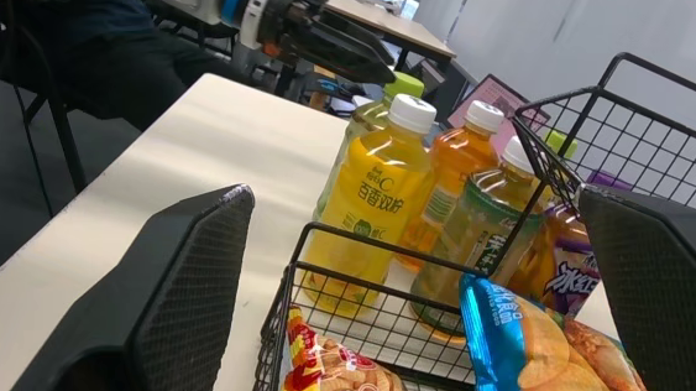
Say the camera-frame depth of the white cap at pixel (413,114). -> Approximately 31.9 cm.
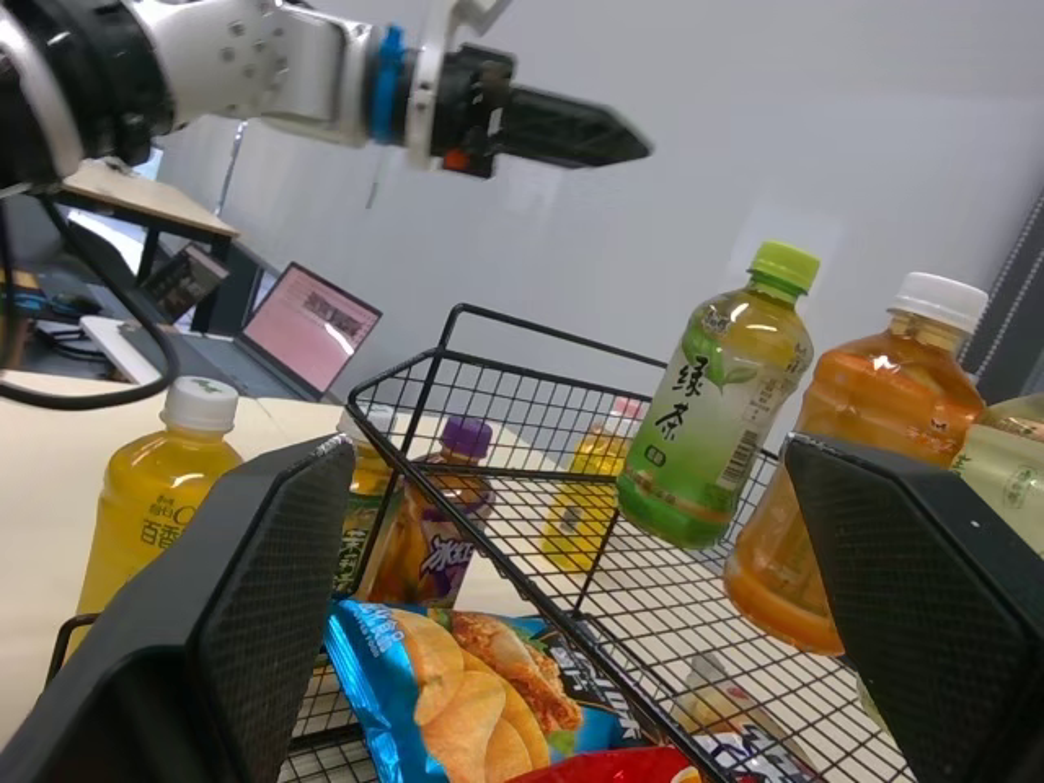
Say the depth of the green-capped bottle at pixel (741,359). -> Approximately 27.6 cm.
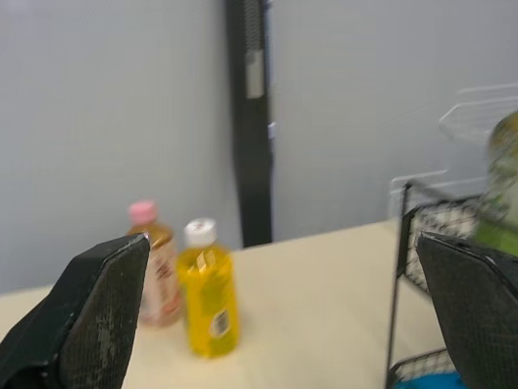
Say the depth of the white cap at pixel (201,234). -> Approximately 39.9 cm.
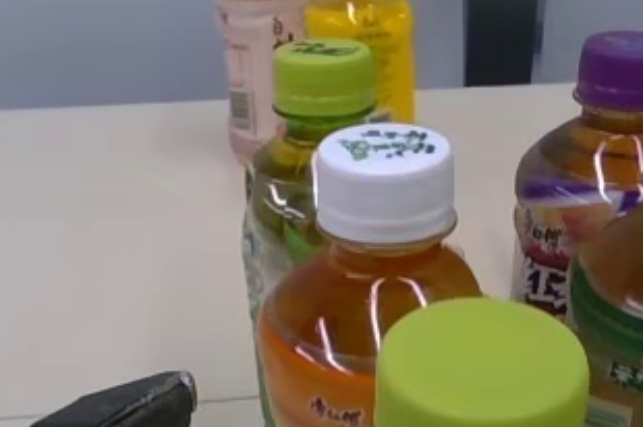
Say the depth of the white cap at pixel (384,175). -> Approximately 16.6 cm.
